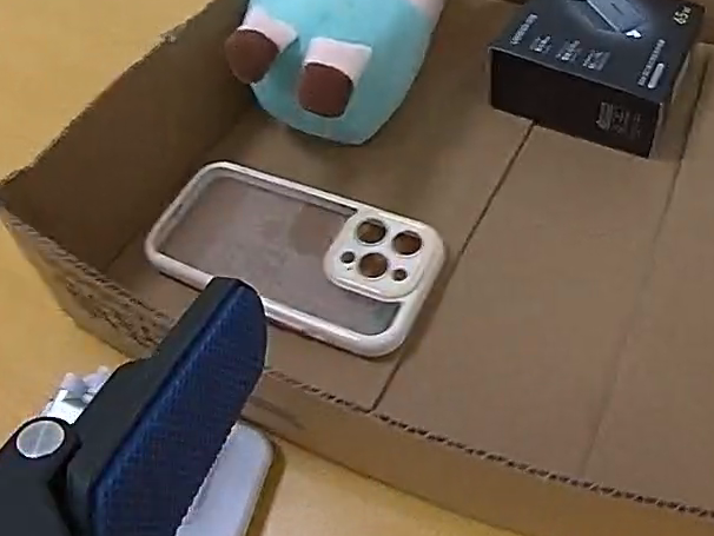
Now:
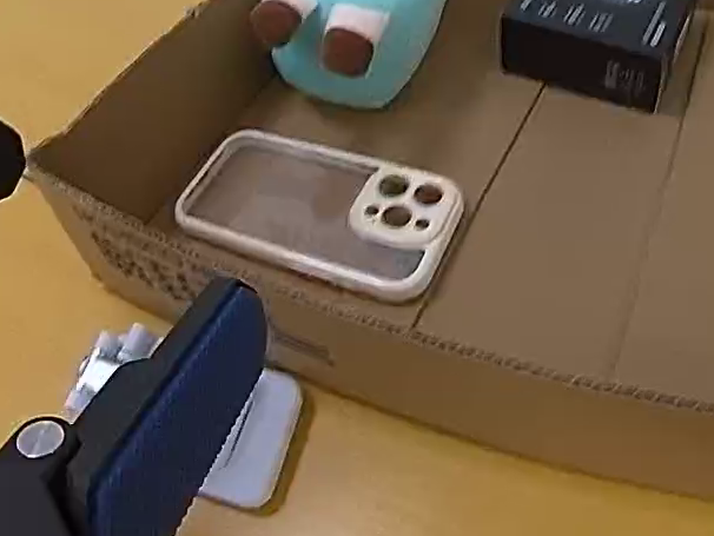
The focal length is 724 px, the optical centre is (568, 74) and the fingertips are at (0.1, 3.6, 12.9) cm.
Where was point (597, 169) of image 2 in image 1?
[587, 217]
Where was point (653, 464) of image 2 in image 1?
out of view
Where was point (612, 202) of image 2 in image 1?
[600, 254]
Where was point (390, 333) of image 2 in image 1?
[356, 412]
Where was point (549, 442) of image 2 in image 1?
[522, 519]
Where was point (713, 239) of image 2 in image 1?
[705, 298]
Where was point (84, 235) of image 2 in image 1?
[51, 275]
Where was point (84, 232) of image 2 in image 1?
[50, 273]
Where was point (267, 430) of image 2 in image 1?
[234, 488]
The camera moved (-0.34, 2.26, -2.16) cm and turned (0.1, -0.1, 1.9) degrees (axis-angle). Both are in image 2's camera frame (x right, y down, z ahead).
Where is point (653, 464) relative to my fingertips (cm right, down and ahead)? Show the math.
Same point in image 1: out of view, so can't triangulate
Estimated depth ≈ 23.5 cm
Right of the camera ≈ 3.1 cm
Down from the camera ≈ 14.2 cm
From the fingertips = (right, down, depth) − fingertips = (3.1, 14.2, 23.5) − (0.1, 3.6, 12.9) = (3.0, 10.6, 10.6) cm
Would closing now pinch that exact spot? no
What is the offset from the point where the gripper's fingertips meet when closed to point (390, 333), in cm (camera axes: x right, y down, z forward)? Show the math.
Same point in image 1: (356, 412)
Lens distortion: too large to triangulate
Estimated depth ≈ 22.3 cm
Right of the camera ≈ -5.9 cm
Down from the camera ≈ 8.6 cm
From the fingertips = (right, down, depth) − fingertips = (-5.9, 8.6, 22.3) − (0.1, 3.6, 12.9) = (-6.0, 5.0, 9.4) cm
Would closing now pinch that exact spot? no
